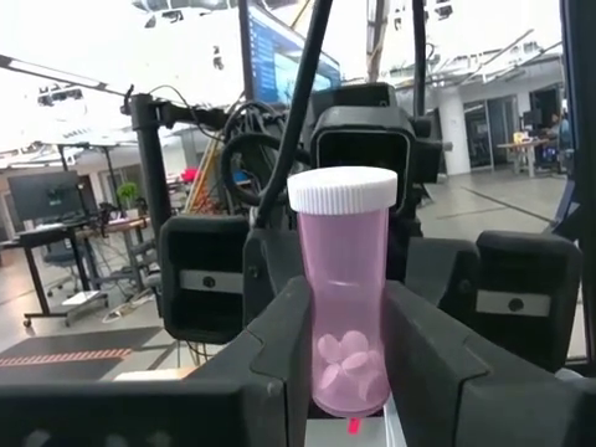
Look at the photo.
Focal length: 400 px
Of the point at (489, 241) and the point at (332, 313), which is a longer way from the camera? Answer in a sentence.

It would be the point at (489, 241).

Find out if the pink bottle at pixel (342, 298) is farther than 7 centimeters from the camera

yes

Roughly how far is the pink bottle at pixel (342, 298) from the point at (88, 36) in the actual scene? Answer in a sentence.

My estimate is 452.9 centimeters.

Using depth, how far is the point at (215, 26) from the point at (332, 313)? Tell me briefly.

roughly 511.0 centimeters

